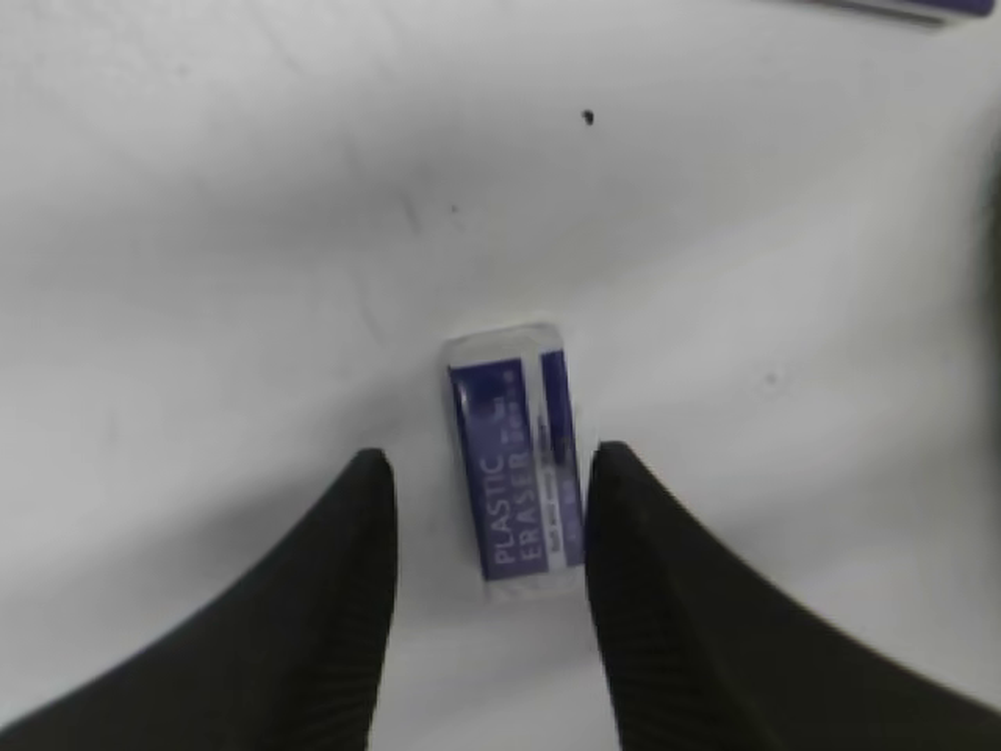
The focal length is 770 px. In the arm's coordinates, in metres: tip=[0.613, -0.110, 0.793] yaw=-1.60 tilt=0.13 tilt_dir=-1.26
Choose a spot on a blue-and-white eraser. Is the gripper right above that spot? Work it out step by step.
Blue-and-white eraser: at (513, 462)
Going straight down, the gripper lands at: (487, 476)
Error right in the picture ≈ 0.005 m
Error up in the picture ≈ 0.003 m
Picture right, in the arm's axes = (cos(yaw), sin(yaw)) = (cos(-1.60), sin(-1.60)) = (-0.029, -1.000)
Picture up, in the arm's axes = (-sin(yaw), cos(yaw)) = (1.000, -0.029)
Move = error right × picture right + error up × picture up = 0.005 × (-0.029, -1.000) + 0.003 × (1.000, -0.029) = (0.003, -0.005) m
New position = tip + move = (0.613, -0.110) + (0.003, -0.005) = (0.616, -0.115) m
Distance to move = √(0.003² + (-0.005)²) = 0.006 m
Lined up (within 0.02 m)? 0.006 < 0.02, so yes
